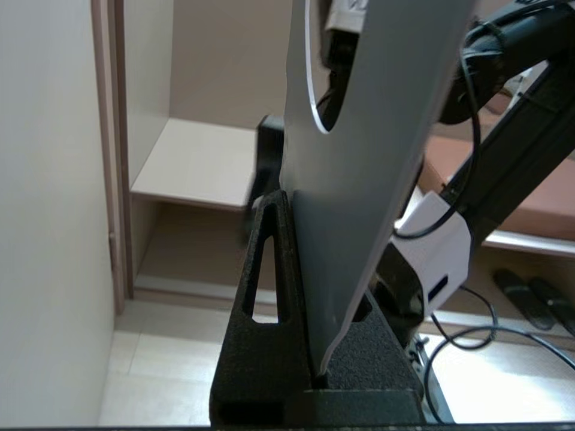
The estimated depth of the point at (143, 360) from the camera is 40 in.
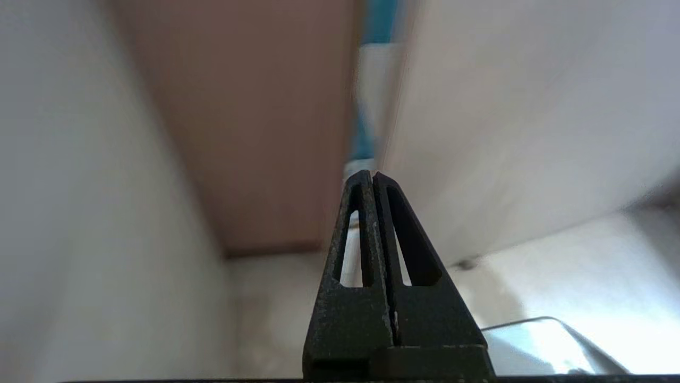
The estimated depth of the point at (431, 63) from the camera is 18 in.
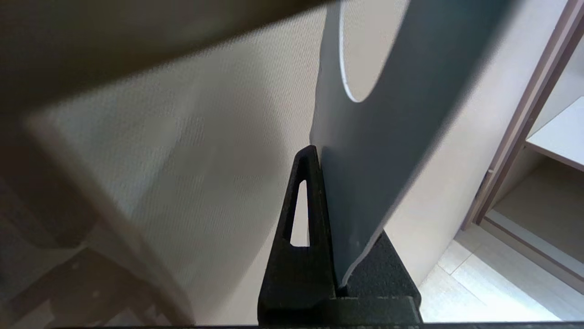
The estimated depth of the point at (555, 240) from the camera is 39 in.
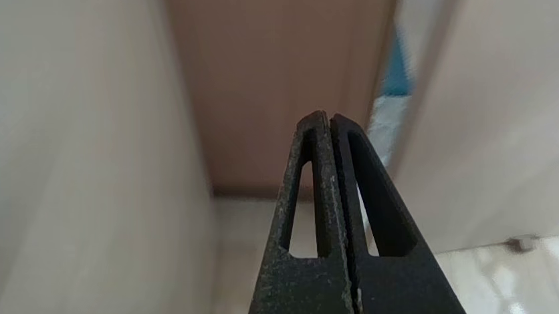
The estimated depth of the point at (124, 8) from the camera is 17 in.
